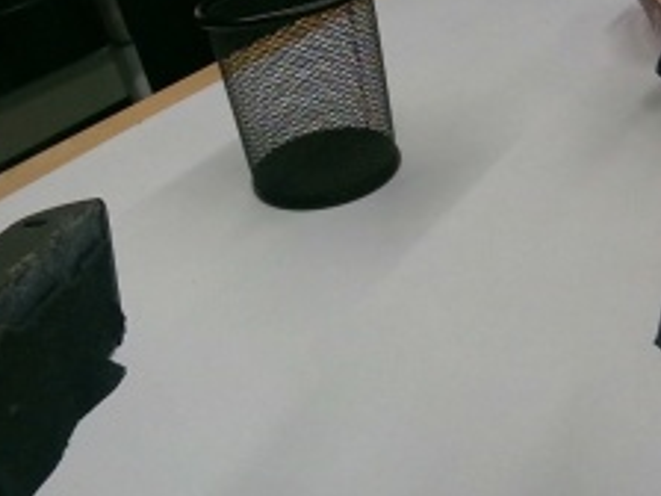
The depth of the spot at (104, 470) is 21 cm.
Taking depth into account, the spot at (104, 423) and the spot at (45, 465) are 16 cm apart.
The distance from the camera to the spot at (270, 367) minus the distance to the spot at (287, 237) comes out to -7 cm.
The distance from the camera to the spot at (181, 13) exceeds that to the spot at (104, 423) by 214 cm.
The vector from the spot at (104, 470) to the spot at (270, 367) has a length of 7 cm.
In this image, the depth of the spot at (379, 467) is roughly 19 cm.
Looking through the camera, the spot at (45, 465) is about 8 cm away.
